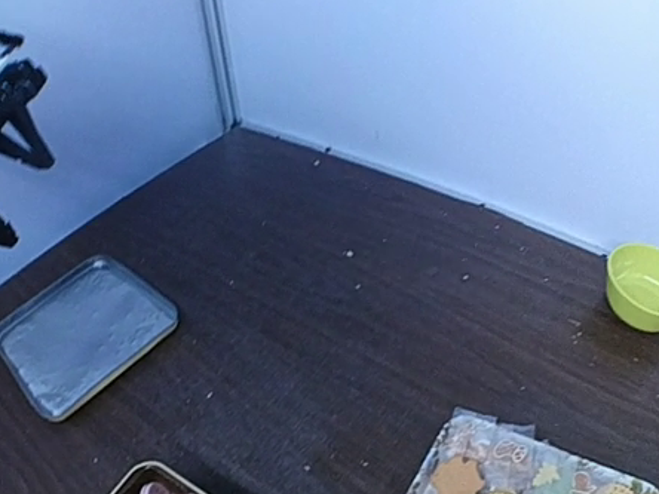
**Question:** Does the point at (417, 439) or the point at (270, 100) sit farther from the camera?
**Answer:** Farther: the point at (270, 100)

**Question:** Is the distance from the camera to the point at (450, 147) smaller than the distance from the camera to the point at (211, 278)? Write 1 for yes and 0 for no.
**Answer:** 0

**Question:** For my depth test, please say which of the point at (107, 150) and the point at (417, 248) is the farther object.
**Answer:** I think the point at (107, 150).

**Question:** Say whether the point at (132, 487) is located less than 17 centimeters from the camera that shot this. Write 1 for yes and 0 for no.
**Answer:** 0

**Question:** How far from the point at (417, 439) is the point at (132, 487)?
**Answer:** Roughly 23.8 centimeters in a straight line.

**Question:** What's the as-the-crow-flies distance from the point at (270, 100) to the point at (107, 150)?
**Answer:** About 28.5 centimeters, straight-line.

